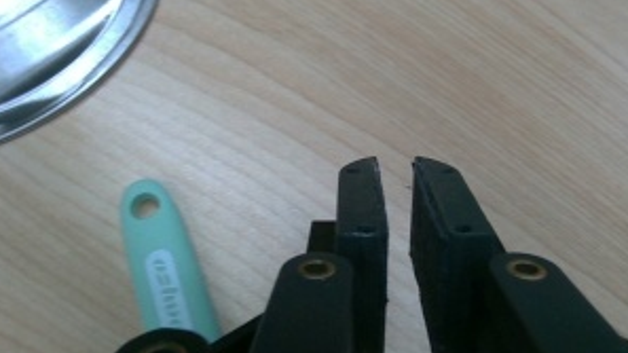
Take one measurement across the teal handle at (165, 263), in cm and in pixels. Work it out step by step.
Real span ≈ 1.6 cm
Opposite edges: (132, 274), (192, 255)
Span in pixels = √((192 - 132)² + (274 - 255)²) = 63 px
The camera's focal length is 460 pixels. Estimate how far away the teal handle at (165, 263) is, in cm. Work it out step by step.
Depth = focal length · real span / span in pixels = 460 · 1.6 / 63 = 11.7 cm
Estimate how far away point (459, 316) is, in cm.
7.6
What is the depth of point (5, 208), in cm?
12.9
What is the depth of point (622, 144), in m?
0.166
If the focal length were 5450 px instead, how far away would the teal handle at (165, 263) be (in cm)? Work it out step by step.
Depth = focal length · real span / span in pixels = 5450 · 1.6 / 63 = 138.4 cm
